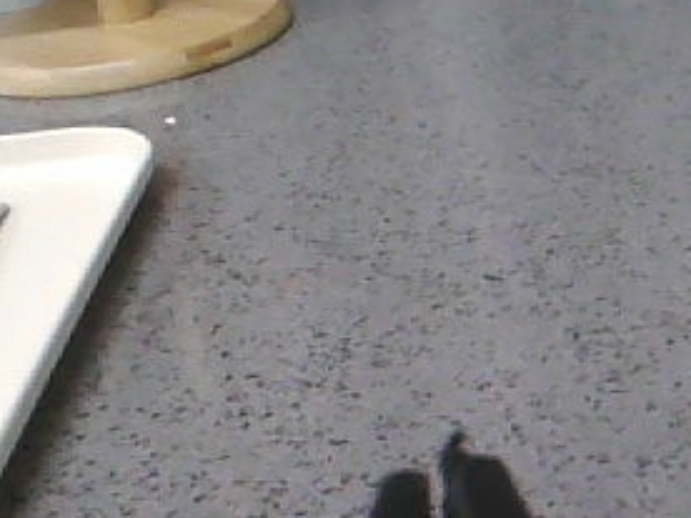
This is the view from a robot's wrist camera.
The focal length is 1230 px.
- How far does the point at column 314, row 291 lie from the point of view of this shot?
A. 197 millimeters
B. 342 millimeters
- B. 342 millimeters
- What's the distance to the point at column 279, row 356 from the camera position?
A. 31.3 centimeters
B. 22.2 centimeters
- A. 31.3 centimeters
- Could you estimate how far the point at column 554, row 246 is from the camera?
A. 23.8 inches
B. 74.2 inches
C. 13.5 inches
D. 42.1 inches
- C. 13.5 inches
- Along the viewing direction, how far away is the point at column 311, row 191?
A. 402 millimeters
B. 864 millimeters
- A. 402 millimeters
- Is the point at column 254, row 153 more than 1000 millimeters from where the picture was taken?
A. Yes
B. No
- B. No
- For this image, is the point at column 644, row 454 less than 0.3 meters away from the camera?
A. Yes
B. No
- A. Yes
